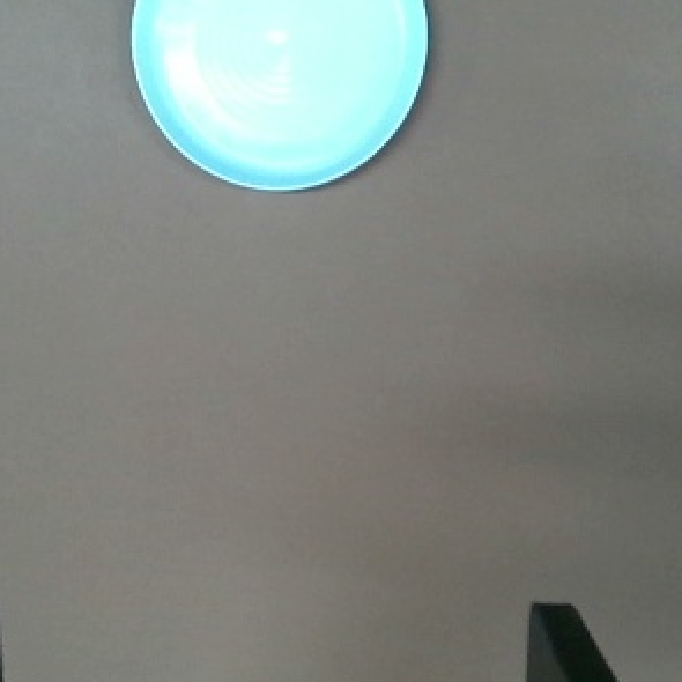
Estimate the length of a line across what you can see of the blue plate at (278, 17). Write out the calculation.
Real size: about 18.4 cm
Edges: (132, 36), (426, 36)
Size in the image = 426 - 132 = 294 px
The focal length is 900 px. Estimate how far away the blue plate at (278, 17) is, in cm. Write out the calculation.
Depth = focal length * real size / size in the image = 900 * 18.4 / 294 = 56.3 cm
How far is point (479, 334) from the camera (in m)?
0.597
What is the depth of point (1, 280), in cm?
61.2
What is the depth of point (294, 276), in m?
0.598
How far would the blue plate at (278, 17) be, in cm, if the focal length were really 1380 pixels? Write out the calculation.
Depth = focal length * real size / size in the image = 1380 * 18.4 / 294 = 86.4 cm
